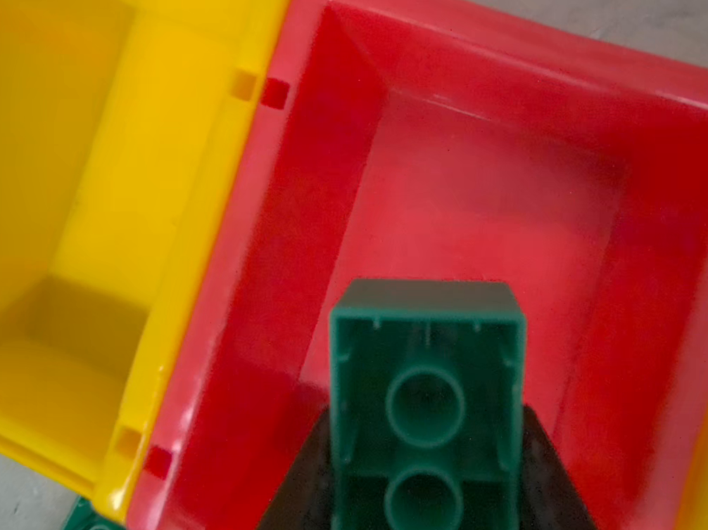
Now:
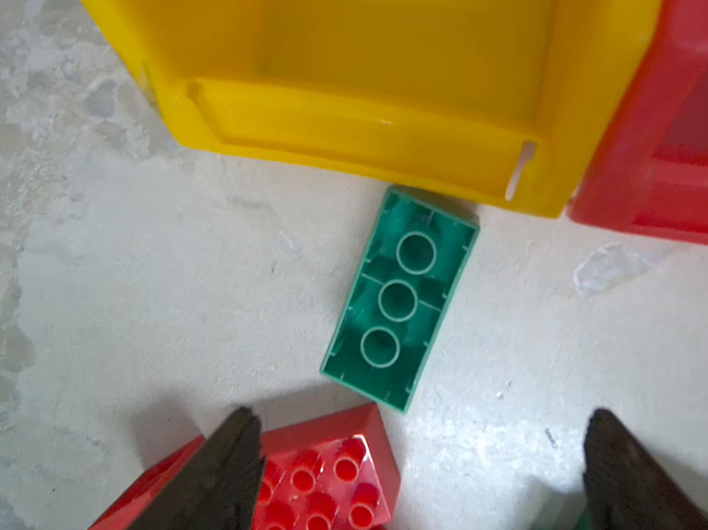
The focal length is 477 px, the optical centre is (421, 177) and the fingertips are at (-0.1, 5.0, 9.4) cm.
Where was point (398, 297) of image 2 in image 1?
out of view
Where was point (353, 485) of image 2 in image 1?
out of view
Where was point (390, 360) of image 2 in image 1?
out of view
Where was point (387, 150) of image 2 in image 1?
[56, 471]
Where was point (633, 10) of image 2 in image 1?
[111, 493]
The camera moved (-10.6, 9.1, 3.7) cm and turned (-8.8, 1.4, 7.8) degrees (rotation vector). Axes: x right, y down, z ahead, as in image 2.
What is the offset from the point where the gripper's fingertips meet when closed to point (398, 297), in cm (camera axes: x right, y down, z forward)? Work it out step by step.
Same point in image 1: out of view, so can't triangulate
Depth ≈ 16.0 cm
Right of the camera ≈ -0.8 cm
Down from the camera ≈ 3.8 cm
From the fingertips = (right, down, depth) − fingertips = (-0.8, 3.8, 16.0) − (-0.1, 5.0, 9.4) = (-0.7, -1.2, 6.6) cm
Would closing now pinch that exact spot? no
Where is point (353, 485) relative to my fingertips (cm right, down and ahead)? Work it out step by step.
Same point in image 1: out of view, so can't triangulate
Depth ≈ 16.6 cm
Right of the camera ≈ -2.4 cm
Down from the camera ≈ 10.1 cm
From the fingertips = (right, down, depth) − fingertips = (-2.4, 10.1, 16.6) − (-0.1, 5.0, 9.4) = (-2.3, 5.1, 7.2) cm
Would closing now pinch that exact spot? no
